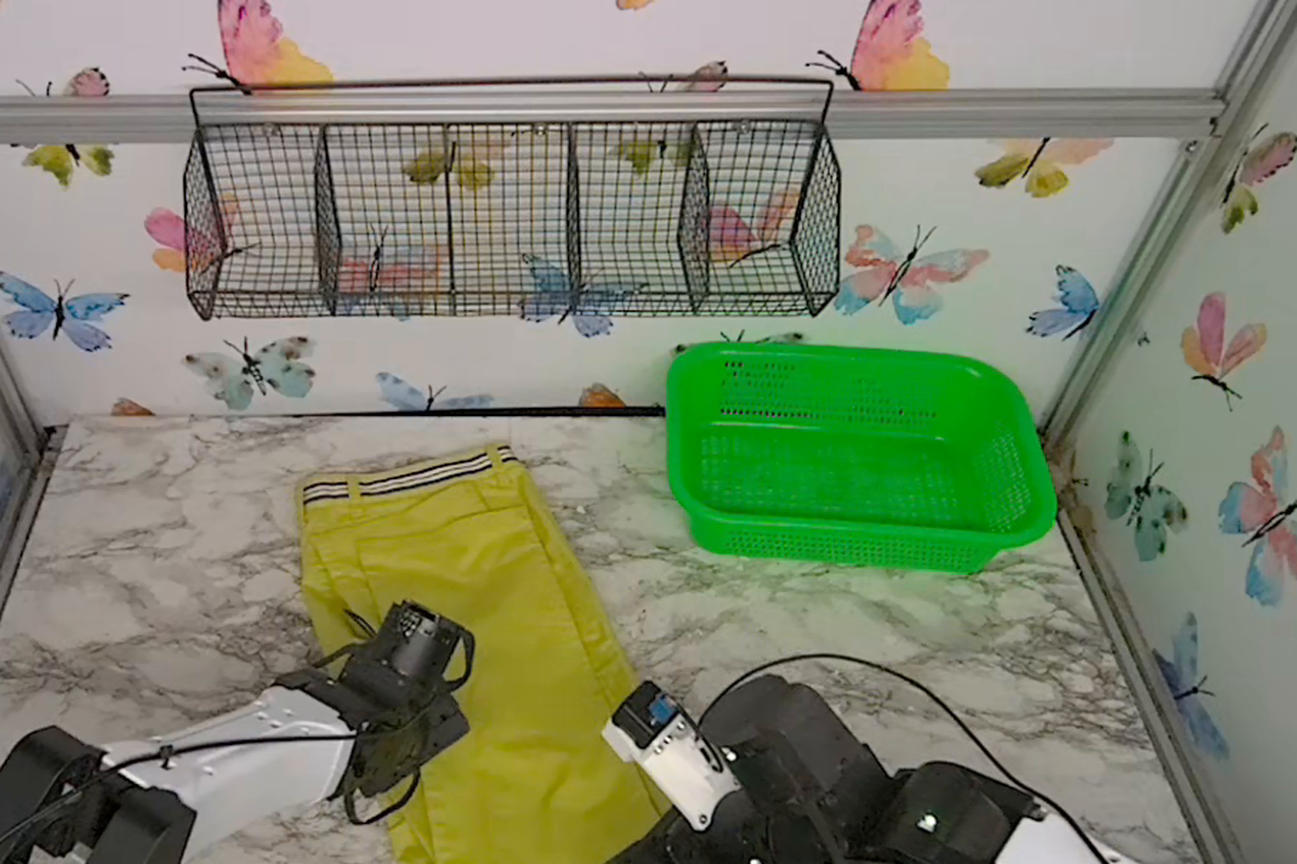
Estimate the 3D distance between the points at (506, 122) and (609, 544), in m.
0.43
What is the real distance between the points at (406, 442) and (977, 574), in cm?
62.8
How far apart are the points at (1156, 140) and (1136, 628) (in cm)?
48.1
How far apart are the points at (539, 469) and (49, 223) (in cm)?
56.1
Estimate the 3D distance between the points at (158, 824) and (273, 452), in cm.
78.2
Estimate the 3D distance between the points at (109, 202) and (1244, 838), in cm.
120.5
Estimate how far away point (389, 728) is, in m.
0.70
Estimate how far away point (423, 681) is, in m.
0.77
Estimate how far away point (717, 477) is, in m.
1.20
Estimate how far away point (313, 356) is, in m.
1.21
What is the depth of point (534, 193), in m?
0.98
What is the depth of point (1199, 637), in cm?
103.4
